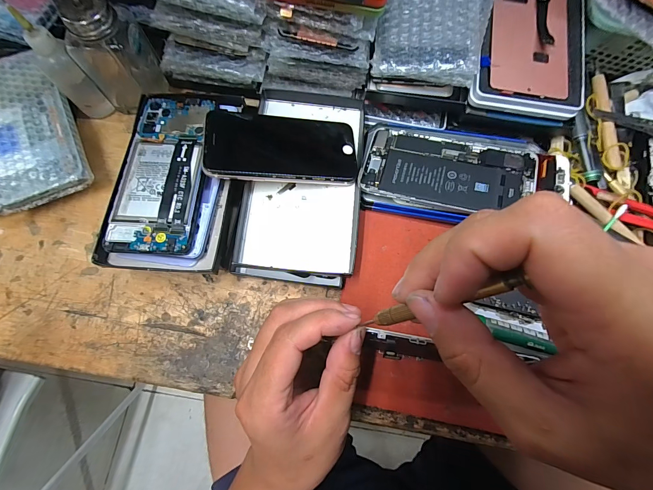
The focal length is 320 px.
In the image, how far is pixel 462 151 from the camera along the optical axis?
309mm

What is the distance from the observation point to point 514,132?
331 mm

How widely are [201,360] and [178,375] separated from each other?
0.070 feet

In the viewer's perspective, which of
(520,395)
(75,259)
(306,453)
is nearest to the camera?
(520,395)

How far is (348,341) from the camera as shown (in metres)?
0.19

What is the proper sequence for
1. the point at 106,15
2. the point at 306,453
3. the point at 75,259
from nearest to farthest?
the point at 306,453, the point at 106,15, the point at 75,259

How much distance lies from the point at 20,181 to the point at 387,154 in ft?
1.09

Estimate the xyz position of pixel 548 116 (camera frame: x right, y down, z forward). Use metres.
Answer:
(0.206, -0.119, 0.293)

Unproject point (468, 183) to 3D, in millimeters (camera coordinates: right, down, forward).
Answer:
(133, -58, 296)

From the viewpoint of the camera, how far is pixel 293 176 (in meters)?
0.28

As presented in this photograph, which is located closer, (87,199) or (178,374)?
(178,374)

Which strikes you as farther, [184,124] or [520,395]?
[184,124]

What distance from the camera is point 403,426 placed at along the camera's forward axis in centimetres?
26.4

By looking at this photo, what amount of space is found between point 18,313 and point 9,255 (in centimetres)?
5.6

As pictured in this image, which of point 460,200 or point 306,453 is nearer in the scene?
point 306,453

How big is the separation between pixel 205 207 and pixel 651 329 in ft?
0.90

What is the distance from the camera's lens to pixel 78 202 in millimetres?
308

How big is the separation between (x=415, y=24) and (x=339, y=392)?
0.30 m

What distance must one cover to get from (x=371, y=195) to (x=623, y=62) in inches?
12.11

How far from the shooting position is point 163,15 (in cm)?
26.4

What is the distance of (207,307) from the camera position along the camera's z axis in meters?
0.29

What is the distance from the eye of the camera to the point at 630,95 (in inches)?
12.99

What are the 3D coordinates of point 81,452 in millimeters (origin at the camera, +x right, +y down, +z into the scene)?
(-488, 414, 628)
